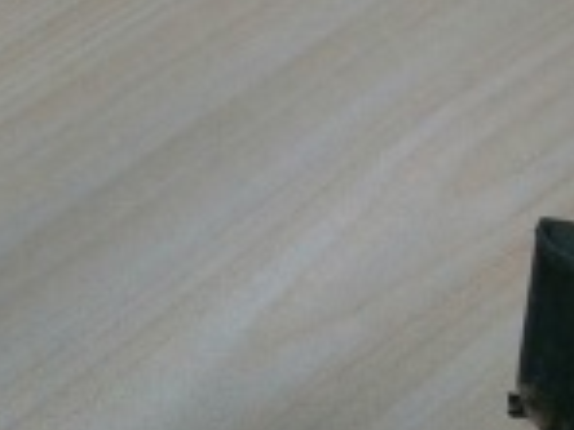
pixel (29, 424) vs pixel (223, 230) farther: Pixel (223, 230)
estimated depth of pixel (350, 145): 17.0 centimetres
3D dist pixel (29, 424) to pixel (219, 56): 8.6 centimetres
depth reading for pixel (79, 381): 14.0 centimetres
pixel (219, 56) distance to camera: 17.9 centimetres
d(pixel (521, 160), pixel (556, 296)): 7.9 centimetres
